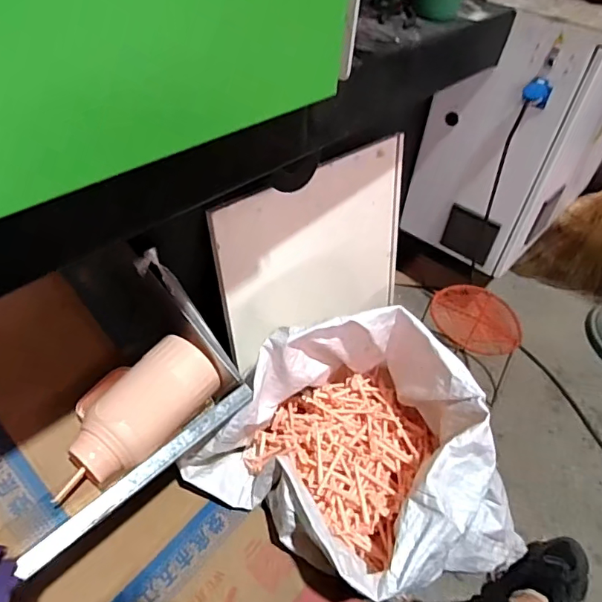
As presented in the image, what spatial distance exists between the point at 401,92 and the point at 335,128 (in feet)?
0.915

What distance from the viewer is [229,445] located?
878mm

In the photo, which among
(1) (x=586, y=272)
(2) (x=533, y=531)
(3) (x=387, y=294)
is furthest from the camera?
(1) (x=586, y=272)

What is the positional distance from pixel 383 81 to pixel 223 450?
2.290 feet

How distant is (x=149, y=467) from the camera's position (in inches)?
28.24

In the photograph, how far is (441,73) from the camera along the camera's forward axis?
40.08 inches

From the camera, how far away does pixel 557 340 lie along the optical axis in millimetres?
1532

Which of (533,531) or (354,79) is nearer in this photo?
(354,79)

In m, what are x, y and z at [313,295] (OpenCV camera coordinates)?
(0.029, -0.013, 1.164)

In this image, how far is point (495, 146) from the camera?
1188 mm

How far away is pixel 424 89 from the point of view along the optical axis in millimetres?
1021

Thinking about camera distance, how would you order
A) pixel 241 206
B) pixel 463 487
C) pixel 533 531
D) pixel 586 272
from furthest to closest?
pixel 586 272 → pixel 533 531 → pixel 241 206 → pixel 463 487

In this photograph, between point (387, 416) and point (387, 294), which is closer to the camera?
point (387, 416)

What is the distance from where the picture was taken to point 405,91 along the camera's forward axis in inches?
37.98

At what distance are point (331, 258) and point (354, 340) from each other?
0.343 meters

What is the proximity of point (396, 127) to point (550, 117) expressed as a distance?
1.124ft

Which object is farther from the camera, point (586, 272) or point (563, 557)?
point (586, 272)

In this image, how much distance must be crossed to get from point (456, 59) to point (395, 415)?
738 mm

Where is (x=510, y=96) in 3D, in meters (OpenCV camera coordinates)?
(0.488, -0.478, 1.134)

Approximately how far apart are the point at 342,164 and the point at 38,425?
0.754 m

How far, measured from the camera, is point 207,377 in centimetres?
85.8

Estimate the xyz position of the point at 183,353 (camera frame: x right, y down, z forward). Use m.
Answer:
(-0.203, 0.091, 0.841)

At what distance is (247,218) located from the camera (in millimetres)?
910
